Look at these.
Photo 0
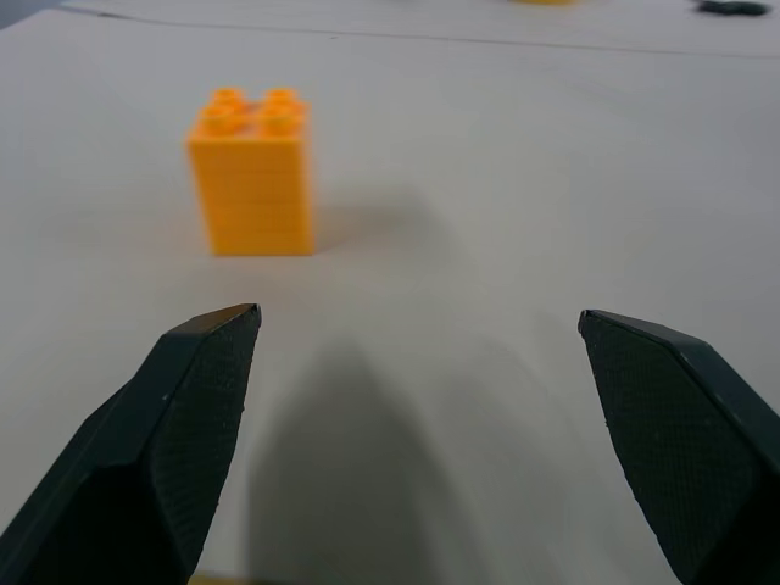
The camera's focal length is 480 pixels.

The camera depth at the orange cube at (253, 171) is 0.135 m.
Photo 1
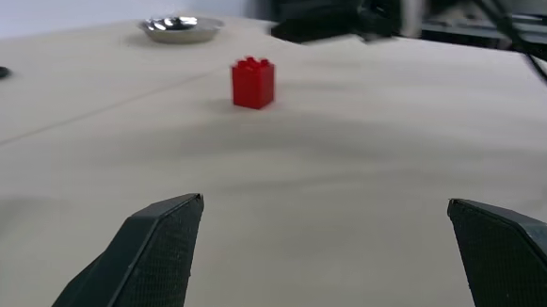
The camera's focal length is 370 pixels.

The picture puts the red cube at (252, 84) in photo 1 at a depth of 0.355 m.
